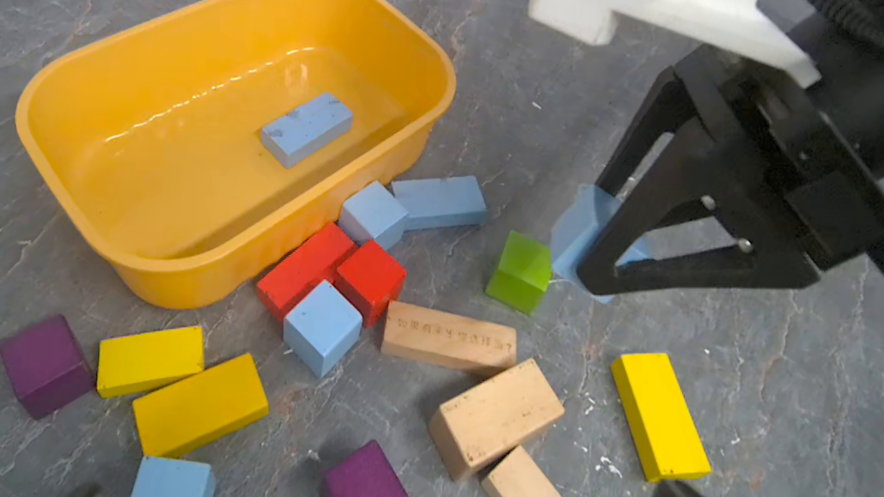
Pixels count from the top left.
Q: Should the operator aim the camera further left or right to frame the yellow bin @ (60,92) in the middle?
(A) left (B) right
A: A
Q: If the yellow bin @ (60,92) were shoved to the left across the picture, would it head toward the edge or the middle?
(A) the edge (B) the middle
A: A
